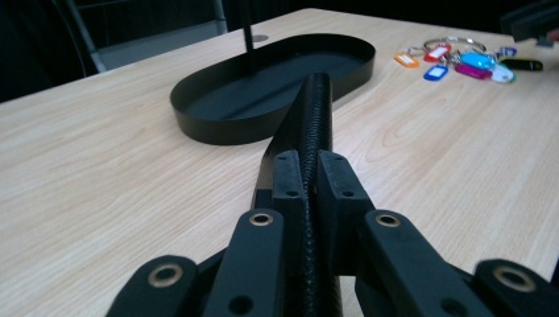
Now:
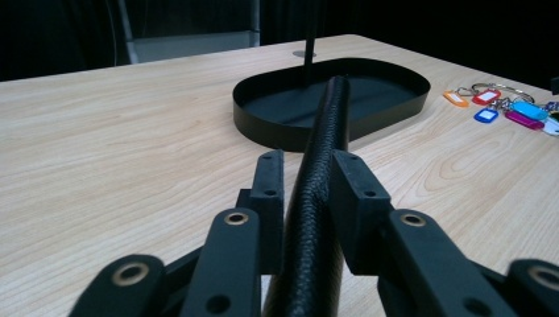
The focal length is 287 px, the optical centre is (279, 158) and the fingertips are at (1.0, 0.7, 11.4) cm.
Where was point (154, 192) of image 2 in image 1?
[93, 210]
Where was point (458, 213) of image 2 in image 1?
[396, 180]
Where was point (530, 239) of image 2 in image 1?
[465, 195]
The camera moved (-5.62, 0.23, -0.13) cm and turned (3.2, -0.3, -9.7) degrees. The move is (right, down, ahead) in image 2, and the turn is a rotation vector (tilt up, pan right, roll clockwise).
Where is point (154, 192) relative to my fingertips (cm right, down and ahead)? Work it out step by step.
Same point in image 1: (93, 210)
Lens distortion: small
Corrected for the turn = (93, 210) rotated by (-3.2, 0.3, 9.7) degrees = (86, 194)
Disparity in x = 86 - 154 = -68 px
Pixels from centre = 86 - 279 = -193 px
Depth = (focal length * move right - pixels from centre * move ahead) / disparity = (287 * (-5.62) - (-193) * (-0.13)) / (-68) = (-1612.94 - 25.09) / (-68) = -1638.03 / (-68) = 24.1 cm
Right of the camera = (x - centre x) * depth / focal length = (154 - 279) * 24.1 / 287 = -10.5 cm
Down from the camera = (y - centre y) * depth / focal length = (192 - 158) * 24.1 / 287 = 2.9 cm
Offset = (right, down, depth) - fingertips = (-10.5, 2.9, 24.1) - (1.0, 0.7, 11.4) = (-11.5, 2.2, 12.7) cm
Would the fingertips close on that exact spot? no
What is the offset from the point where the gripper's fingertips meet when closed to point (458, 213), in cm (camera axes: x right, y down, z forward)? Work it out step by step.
Same point in image 1: (396, 180)
Lens distortion: small
Corrected for the turn = (396, 180) rotated by (-3.2, 0.3, 9.7) degrees = (392, 216)
Disparity in x = 392 - 458 = -66 px
Pixels from centre = 392 - 279 = 113 px
Depth = (focal length * move right - pixels from centre * move ahead) / disparity = (287 * (-5.62) - 113 * (-0.13)) / (-66) = (-1612.94 - (-14.69)) / (-66) = -1598.25 / (-66) = 24.2 cm
Right of the camera = (x - centre x) * depth / focal length = (458 - 279) * 24.2 / 287 = 15.1 cm
Down from the camera = (y - centre y) * depth / focal length = (213 - 158) * 24.2 / 287 = 4.6 cm
Offset = (right, down, depth) - fingertips = (15.1, 4.6, 24.2) - (1.0, 0.7, 11.4) = (14.1, 3.9, 12.8) cm
Would the fingertips close on that exact spot? no
